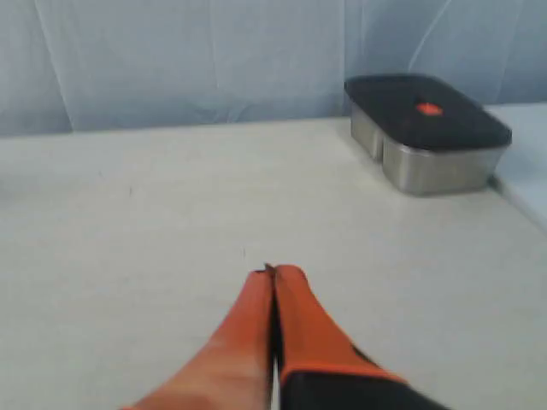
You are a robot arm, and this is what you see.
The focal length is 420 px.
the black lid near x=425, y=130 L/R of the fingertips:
right
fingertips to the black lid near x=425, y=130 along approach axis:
15.3 in
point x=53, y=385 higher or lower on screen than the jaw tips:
lower
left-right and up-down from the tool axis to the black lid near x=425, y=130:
7.2 in right and 1.4 in down
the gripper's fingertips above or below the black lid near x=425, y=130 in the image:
below
